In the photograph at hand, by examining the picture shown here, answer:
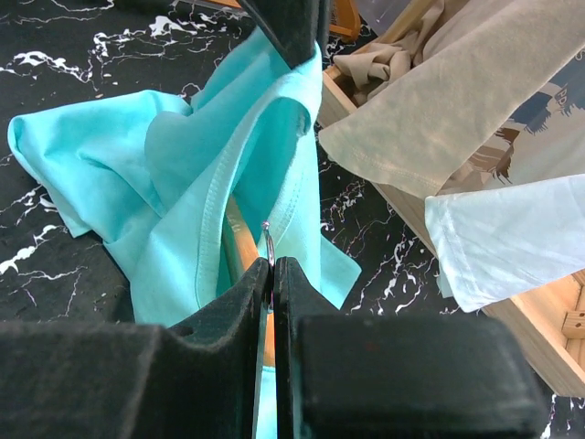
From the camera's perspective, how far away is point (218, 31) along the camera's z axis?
47.0 centimetres

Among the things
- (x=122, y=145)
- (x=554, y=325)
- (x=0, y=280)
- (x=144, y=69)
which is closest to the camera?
(x=0, y=280)

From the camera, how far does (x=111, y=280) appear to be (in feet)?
1.04

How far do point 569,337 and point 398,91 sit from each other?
543 millimetres

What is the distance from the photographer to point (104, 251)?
323mm

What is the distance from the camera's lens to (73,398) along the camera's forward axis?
29 millimetres

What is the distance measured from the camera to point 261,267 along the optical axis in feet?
0.42

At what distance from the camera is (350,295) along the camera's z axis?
16.65 inches

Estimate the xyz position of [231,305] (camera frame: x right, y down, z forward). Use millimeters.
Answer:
(-16, 21, 91)

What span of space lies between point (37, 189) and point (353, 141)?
0.917 feet

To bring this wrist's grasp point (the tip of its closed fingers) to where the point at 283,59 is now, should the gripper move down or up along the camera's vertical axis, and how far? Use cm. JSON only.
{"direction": "up", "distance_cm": 9.2}

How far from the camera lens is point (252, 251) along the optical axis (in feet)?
0.63

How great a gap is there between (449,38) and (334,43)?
0.883ft

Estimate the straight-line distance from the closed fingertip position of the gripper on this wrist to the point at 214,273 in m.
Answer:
0.06

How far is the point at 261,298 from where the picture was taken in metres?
0.11

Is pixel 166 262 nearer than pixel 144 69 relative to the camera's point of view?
Yes

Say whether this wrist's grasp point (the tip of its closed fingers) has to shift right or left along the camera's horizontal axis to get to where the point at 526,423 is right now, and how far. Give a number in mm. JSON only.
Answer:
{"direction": "right", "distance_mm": 27}

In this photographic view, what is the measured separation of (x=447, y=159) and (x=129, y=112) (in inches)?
11.03

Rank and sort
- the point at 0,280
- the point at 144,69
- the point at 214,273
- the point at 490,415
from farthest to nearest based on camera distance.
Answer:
the point at 144,69 → the point at 0,280 → the point at 214,273 → the point at 490,415

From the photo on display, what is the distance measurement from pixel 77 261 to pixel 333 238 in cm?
26.9

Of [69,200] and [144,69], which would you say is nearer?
[69,200]

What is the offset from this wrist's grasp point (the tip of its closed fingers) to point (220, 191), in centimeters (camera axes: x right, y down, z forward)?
(-2.9, -3.3, 3.7)

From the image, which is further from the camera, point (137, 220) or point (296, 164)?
point (137, 220)

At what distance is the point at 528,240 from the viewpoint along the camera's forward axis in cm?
24.7

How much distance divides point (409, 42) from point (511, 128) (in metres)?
0.18

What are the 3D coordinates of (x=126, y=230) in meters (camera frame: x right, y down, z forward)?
(-0.153, 0.007, 0.329)

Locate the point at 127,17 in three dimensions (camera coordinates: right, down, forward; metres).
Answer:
(-0.194, -0.239, 0.416)
